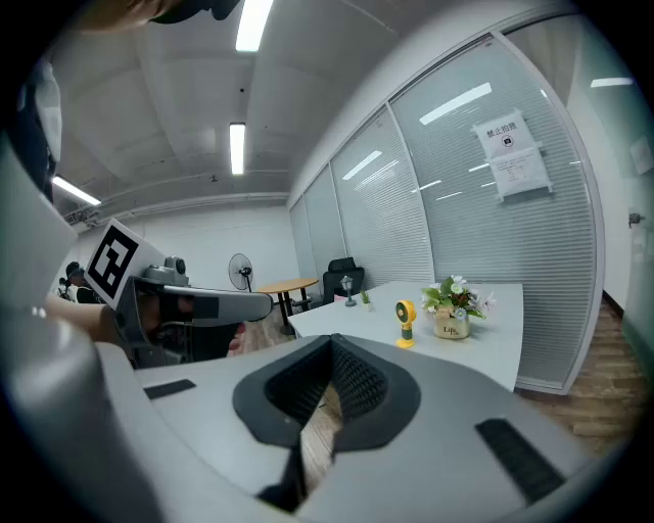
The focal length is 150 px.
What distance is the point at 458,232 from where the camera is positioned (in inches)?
33.32

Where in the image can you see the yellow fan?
[406,322]

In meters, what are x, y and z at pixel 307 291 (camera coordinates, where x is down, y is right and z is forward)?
(0.702, -0.514, 3.368)

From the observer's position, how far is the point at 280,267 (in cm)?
376.2

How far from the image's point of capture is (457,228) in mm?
848

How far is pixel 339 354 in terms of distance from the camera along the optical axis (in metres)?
0.09

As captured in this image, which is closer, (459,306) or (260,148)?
(459,306)

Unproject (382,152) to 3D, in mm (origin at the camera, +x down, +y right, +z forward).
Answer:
(-994, 484, 1227)

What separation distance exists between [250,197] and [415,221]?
3.45 m

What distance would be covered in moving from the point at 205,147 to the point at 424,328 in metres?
3.92

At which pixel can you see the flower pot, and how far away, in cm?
[453,303], 39.4 cm

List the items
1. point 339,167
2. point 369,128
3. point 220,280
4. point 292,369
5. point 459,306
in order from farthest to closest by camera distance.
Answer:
point 220,280 > point 339,167 > point 369,128 > point 459,306 > point 292,369

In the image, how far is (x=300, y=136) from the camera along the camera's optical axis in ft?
8.52

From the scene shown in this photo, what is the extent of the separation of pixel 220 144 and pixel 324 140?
2014mm

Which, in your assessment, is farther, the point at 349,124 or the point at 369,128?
the point at 349,124

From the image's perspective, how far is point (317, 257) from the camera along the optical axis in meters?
2.77

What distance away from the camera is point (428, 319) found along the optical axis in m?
0.46

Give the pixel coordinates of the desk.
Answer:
(496, 332)

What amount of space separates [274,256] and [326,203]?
2147 millimetres

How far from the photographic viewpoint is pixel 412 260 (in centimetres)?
118.3
